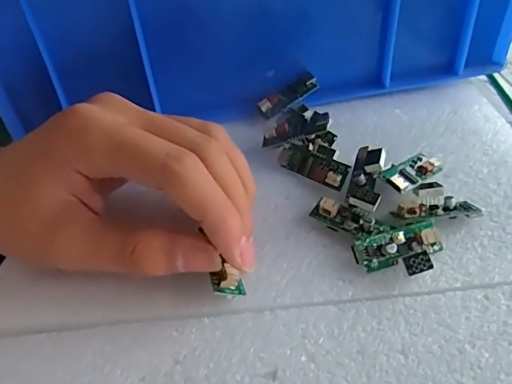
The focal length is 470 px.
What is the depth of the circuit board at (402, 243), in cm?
19.6
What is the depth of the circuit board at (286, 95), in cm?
28.2
